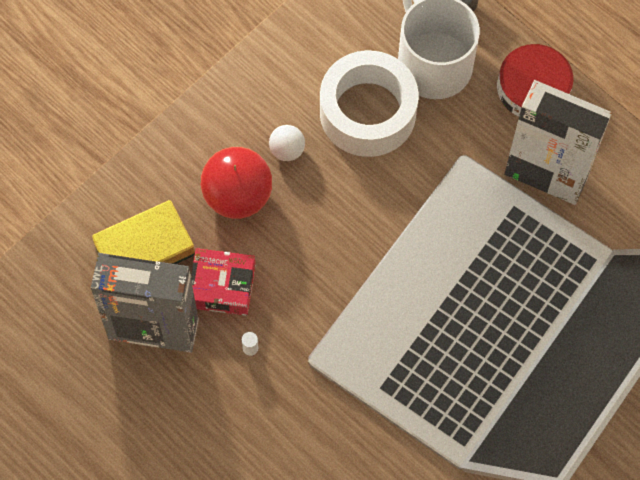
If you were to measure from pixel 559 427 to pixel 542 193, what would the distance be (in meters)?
0.329

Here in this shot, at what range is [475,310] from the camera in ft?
6.363

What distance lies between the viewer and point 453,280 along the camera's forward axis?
6.408 feet

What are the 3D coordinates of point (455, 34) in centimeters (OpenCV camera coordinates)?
(15.8, -24.0, 206.2)

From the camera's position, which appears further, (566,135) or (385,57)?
(385,57)

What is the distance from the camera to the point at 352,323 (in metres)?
1.934

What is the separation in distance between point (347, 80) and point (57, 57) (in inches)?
36.46

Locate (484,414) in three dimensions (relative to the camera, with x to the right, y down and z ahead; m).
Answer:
(0.177, 0.188, 1.897)

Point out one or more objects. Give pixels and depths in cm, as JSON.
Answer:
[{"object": "ball", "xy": [287, 143], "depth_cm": 198.3}]

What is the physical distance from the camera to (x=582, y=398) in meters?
1.788

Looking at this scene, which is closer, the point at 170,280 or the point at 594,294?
the point at 170,280

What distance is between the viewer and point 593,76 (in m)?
2.821

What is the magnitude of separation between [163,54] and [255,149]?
0.850m

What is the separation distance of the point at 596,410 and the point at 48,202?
1.228 metres

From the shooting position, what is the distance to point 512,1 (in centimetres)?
287.0

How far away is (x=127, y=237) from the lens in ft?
6.403

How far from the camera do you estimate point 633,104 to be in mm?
2804
